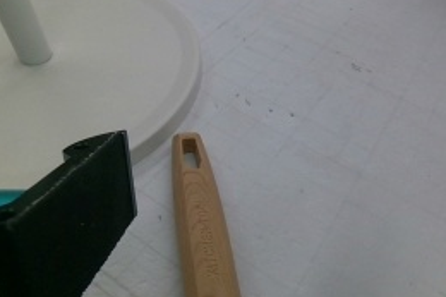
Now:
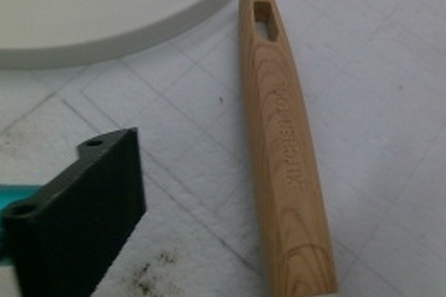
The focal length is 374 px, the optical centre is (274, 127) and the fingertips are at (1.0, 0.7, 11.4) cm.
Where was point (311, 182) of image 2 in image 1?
[226, 273]
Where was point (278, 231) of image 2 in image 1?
out of view
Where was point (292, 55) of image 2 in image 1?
[213, 177]
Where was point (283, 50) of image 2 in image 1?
[205, 174]
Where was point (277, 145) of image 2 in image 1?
[199, 247]
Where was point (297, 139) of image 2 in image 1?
[215, 241]
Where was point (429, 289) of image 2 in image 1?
out of view
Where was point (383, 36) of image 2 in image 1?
[286, 153]
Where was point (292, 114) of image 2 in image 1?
[211, 222]
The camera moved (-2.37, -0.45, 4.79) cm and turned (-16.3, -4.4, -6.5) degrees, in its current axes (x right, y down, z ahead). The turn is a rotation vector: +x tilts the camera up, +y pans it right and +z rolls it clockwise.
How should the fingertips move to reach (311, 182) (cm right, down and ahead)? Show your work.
Match in image 1: (226, 273)
Lens distortion: small
Without the rotation = (226, 273) rotated by (16.3, 4.4, 6.5) degrees = (248, 155)
Parallax in x = 248 - 311 = -63 px
Pixels from centre = 248 - 274 = -26 px
Depth = (focal length * move right - pixels from centre * move ahead) / parallax = (374 * (-2.37) - (-26) * 4.79) / (-63) = (-886.38 - (-124.54)) / (-63) = -761.84 / (-63) = 12.1 cm
Right of the camera = (x - centre x) * depth / focal length = (311 - 274) * 12.1 / 374 = 1.2 cm
Down from the camera = (y - centre y) * depth / focal length = (182 - 127) * 12.1 / 374 = 1.8 cm
Offset = (right, down, depth) - fingertips = (1.2, 1.8, 12.1) - (1.0, 0.7, 11.4) = (0.2, 1.1, 0.7) cm
Would closing now pinch that exact spot? maybe
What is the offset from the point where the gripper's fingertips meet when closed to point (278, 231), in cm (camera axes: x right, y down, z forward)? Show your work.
Match in image 1: out of view, so can't triangulate
Depth by eye: about 11.1 cm
Right of the camera = (x - centre x) * depth / focal length = (278 - 274) * 11.1 / 374 = 0.1 cm
Down from the camera = (y - centre y) * depth / focal length = (231 - 127) * 11.1 / 374 = 3.1 cm
Offset = (right, down, depth) - fingertips = (0.1, 3.1, 11.1) - (1.0, 0.7, 11.4) = (-0.9, 2.4, -0.3) cm
Would closing now pinch that exact spot? no
